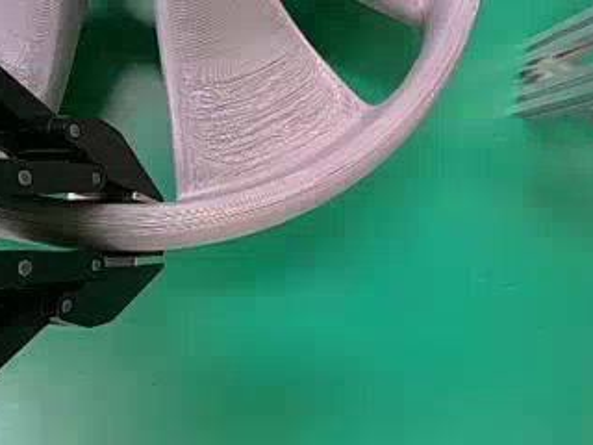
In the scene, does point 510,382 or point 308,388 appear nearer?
point 308,388

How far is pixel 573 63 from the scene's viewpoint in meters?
0.279

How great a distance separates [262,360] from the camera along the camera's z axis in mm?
226

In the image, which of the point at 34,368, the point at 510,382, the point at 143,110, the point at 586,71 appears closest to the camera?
the point at 34,368

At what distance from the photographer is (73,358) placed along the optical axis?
198 millimetres

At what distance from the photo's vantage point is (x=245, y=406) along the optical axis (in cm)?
22.3

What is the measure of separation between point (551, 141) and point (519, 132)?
0.035m

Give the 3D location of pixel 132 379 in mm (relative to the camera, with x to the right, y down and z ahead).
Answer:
(-82, 79, 205)

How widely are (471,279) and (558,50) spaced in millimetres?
173

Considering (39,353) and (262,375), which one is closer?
(39,353)

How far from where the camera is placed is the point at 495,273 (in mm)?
283

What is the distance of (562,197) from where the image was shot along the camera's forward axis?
1.006 ft

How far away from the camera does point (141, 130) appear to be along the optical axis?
0.730 feet

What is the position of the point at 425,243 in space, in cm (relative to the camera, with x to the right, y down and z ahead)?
(8.6, 1.4, 26.2)

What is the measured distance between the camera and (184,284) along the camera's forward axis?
0.698ft

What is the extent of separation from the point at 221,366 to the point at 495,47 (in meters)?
0.285

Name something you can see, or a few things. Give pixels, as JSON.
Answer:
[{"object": "wheel", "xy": [301, 182]}]

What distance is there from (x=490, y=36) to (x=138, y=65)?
239 mm
